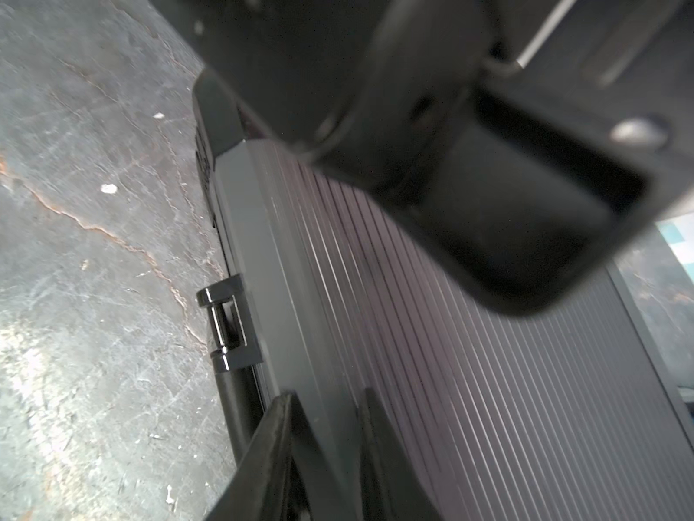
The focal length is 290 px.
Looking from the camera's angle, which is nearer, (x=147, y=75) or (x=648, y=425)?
(x=648, y=425)

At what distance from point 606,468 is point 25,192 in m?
0.32

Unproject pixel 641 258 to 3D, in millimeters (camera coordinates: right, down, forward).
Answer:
(356, -2, 390)

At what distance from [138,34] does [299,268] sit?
228mm

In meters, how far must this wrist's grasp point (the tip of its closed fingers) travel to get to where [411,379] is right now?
0.04

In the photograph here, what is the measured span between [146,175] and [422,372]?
192 millimetres

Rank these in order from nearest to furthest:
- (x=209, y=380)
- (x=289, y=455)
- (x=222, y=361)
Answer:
(x=289, y=455)
(x=222, y=361)
(x=209, y=380)

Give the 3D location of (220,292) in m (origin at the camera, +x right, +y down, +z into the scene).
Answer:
(-0.053, 0.013, 0.118)

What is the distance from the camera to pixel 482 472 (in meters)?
0.11

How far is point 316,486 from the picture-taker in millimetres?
94

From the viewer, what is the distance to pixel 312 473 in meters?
0.09

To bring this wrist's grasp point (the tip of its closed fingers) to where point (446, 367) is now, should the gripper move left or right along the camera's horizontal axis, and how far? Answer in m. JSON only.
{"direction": "right", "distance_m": 0.047}

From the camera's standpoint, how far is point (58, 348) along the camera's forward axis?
0.14 metres

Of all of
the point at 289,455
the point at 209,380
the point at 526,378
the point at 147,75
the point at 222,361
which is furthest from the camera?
the point at 147,75

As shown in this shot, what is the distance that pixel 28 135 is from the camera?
0.15m

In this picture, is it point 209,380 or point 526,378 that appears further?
point 209,380

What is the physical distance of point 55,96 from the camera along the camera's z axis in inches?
6.44

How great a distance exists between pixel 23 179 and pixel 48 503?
15.7 cm

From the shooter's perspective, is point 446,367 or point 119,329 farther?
point 119,329

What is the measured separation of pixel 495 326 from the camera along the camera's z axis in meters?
0.14

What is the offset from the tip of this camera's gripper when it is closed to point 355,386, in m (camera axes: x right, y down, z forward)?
(0.011, -0.009, 0.003)

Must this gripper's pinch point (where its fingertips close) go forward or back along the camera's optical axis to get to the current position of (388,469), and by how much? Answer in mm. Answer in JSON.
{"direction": "back", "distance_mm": 29}

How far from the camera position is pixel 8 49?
15.8cm

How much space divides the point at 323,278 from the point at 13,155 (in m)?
0.20

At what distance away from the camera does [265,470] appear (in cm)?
6.6

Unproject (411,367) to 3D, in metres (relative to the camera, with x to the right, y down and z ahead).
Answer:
(0.023, 0.037, 0.111)
